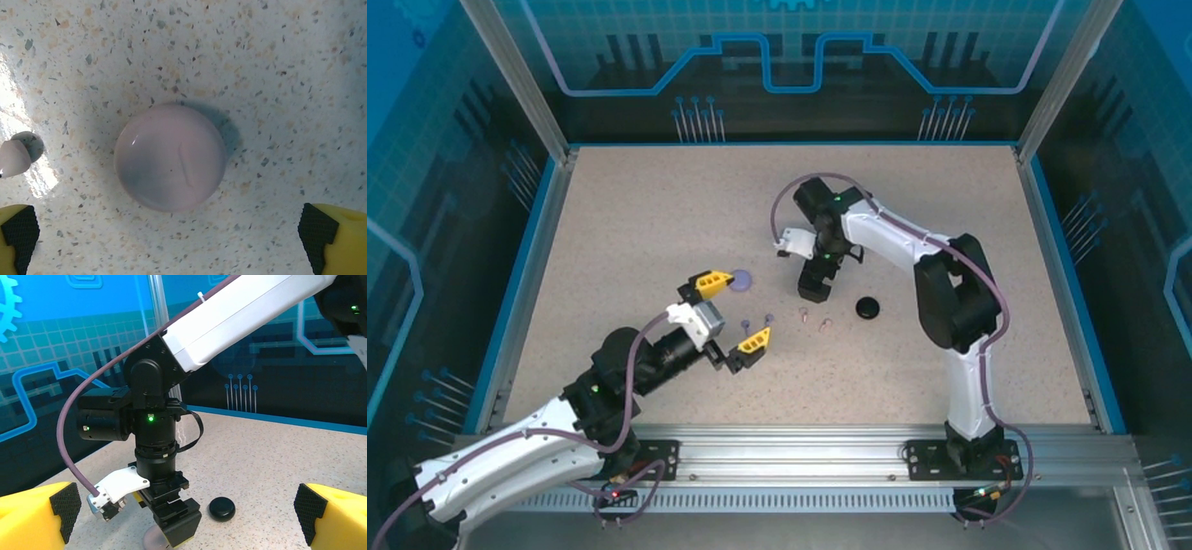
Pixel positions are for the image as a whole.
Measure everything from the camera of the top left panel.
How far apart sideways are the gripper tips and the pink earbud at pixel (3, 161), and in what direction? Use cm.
7.2 cm to the left
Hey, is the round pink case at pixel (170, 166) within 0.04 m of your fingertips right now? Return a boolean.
true
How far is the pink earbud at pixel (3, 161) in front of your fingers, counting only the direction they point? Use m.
0.029 m
